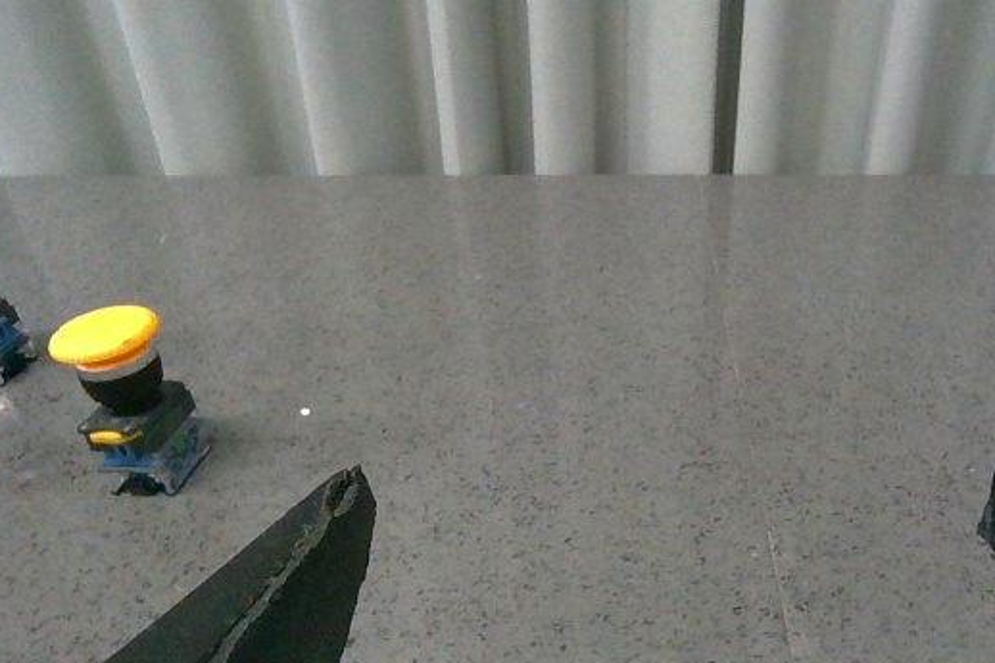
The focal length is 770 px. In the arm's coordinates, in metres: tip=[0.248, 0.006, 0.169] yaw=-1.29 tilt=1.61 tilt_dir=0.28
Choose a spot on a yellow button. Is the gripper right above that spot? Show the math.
Yellow button: at (125, 396)
Going straight down, the gripper lands: below the picture
Gap right in the picture ≈ -0.204 m
Gap up in the picture ≈ 0.180 m
Picture right, in the arm's axes = (cos(yaw), sin(yaw)) = (cos(-1.29), sin(-1.29)) = (0.277, -0.961)
Picture up, in the arm's axes = (-sin(yaw), cos(yaw)) = (0.961, 0.277)
Move = gap right × picture right + gap up × picture up = -0.204 × (0.277, -0.961) + 0.180 × (0.961, 0.277) = (0.116, 0.246) m
New position = tip + move = (0.248, 0.006) + (0.116, 0.246) = (0.364, 0.252) m
Distance to move = √(0.116² + 0.246²) = 0.272 m
Lined up (within 0.02 m)? 0.272 ≥ 0.02, so no
